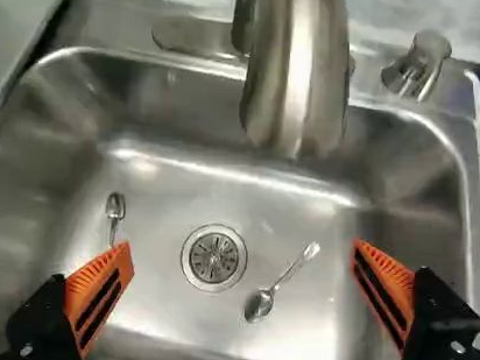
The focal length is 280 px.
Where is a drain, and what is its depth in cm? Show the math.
Pixel: (213, 258)
Endpoints: (190, 234), (237, 281)
Size in the image = sqrt((237 - 190)**2 + (281 - 234)**2) = 66 px
Physical size ~ 11.5 cm
Depth = focal length * physical size / size in the image = 280 * 11.5 / 66 = 48.8 cm
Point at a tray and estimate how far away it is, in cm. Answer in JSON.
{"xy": [22, 37], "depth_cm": 35.3}
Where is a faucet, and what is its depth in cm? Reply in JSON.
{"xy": [293, 68], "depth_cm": 11.4}
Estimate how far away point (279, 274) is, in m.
0.476
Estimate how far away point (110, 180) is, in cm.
50.3
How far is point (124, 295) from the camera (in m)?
0.457
